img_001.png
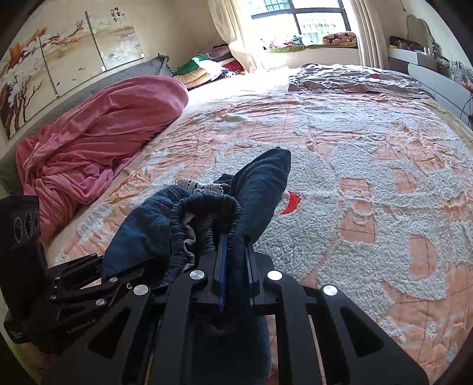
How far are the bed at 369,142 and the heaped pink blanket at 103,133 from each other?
0.835 m.
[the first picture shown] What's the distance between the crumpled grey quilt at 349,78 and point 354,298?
0.910 m.
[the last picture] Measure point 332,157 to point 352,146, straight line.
0.056 m.
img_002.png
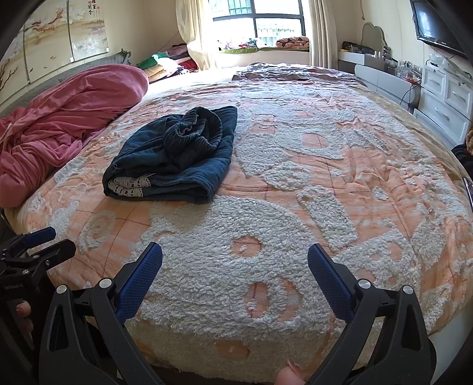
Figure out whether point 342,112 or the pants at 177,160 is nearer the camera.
The pants at 177,160.
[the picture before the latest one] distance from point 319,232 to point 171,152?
0.471 m.
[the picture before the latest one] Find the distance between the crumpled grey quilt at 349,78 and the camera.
0.597 m.
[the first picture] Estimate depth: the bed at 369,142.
0.271 m.
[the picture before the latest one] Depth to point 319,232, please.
0.186 m.
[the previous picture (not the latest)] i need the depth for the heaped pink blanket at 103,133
0.543 m.
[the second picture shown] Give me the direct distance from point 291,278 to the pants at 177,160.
0.196 m.
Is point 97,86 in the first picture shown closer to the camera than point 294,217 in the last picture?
No.
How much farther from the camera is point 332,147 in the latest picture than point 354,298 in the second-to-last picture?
0.136 m.
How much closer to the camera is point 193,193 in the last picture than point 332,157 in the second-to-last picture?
0.070 m.
